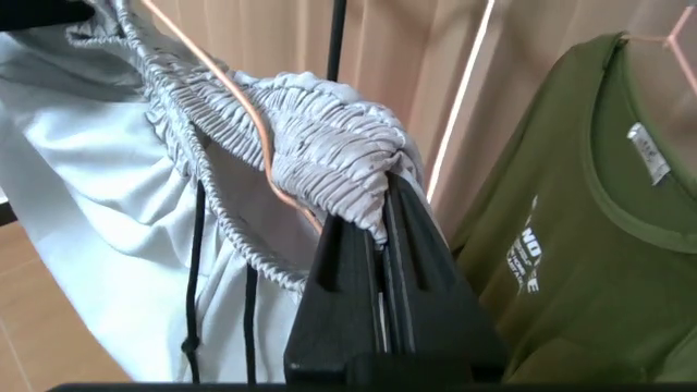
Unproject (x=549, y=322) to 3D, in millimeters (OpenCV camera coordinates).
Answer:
(210, 130, 357)

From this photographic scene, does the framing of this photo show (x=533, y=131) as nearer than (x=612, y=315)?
No

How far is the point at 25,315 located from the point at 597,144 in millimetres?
1654

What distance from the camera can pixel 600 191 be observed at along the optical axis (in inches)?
13.00

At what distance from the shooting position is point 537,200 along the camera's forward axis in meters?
0.440

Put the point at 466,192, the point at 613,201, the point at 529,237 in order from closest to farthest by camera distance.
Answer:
the point at 613,201
the point at 529,237
the point at 466,192

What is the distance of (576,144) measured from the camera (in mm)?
389

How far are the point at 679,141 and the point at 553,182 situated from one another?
188 mm

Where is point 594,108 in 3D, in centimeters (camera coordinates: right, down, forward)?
(26.8, -9.4, 37.3)

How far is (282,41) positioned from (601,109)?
2.137 feet

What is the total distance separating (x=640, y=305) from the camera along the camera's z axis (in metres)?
0.263

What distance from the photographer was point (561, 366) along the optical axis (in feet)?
1.054

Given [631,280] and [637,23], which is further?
[637,23]

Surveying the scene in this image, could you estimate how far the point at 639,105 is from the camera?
316mm

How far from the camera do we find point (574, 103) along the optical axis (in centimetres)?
41.2

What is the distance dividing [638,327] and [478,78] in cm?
41.8

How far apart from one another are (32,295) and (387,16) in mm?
1511

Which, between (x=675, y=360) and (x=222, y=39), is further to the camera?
(x=222, y=39)

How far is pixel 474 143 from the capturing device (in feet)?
2.044

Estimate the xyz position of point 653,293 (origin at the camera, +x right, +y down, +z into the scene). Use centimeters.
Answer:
(22.7, 7.1, 25.4)

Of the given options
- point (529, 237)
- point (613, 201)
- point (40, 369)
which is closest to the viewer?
point (613, 201)

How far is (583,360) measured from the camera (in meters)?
0.300

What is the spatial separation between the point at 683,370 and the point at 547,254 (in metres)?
0.177
